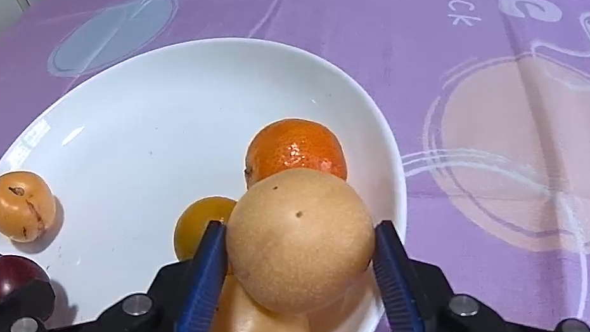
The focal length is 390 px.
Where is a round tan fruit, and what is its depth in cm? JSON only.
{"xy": [299, 231], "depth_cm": 10.5}
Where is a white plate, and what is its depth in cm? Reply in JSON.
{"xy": [151, 136], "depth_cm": 24.7}
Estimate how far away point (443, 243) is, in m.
0.175
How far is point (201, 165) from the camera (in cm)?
22.5
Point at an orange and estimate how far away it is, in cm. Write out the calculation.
Position in the image: (292, 142)
Edge pixels: (246, 153), (341, 147)
Apparent size = sqrt((341 - 246)^2 + (153 - 147)^2) = 95 px
Actual size: about 4.1 cm
Depth = focal length * actual size / apparent size = 390 * 4.1 / 95 = 16.8 cm
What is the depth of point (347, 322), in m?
0.126
